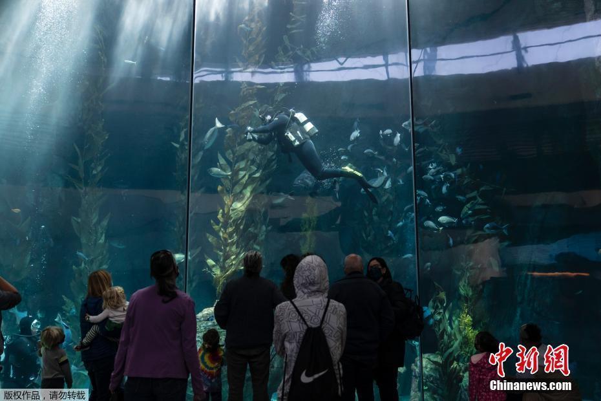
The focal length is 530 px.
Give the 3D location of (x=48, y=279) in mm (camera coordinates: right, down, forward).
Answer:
(-4455, 1401, 9359)

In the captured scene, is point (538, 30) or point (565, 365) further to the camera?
point (538, 30)

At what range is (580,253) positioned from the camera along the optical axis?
21.7ft

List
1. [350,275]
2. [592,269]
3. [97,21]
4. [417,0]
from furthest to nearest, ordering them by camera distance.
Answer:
1. [97,21]
2. [417,0]
3. [592,269]
4. [350,275]

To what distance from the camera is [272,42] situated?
918 centimetres

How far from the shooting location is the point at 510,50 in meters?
7.22

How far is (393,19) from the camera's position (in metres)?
9.46

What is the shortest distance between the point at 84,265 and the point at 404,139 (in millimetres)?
5959

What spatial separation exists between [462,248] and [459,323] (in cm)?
107

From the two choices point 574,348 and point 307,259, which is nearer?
point 307,259

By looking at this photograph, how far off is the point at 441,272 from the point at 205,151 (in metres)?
4.51

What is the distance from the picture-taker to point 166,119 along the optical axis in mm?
9500

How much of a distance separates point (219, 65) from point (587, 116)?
19.0 ft

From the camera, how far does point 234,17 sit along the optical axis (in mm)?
9289

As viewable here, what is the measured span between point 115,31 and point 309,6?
136 inches

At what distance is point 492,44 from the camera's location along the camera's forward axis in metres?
7.41

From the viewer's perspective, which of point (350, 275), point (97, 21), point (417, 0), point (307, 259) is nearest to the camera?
point (307, 259)

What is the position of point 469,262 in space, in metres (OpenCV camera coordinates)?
(2.35, 0.87, 7.36)

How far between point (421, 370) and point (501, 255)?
6.12 ft

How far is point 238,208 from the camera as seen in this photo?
8.55 metres

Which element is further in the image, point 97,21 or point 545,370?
point 97,21

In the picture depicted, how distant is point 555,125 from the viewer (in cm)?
685

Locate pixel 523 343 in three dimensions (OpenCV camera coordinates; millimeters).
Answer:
(1614, 1035, 3822)
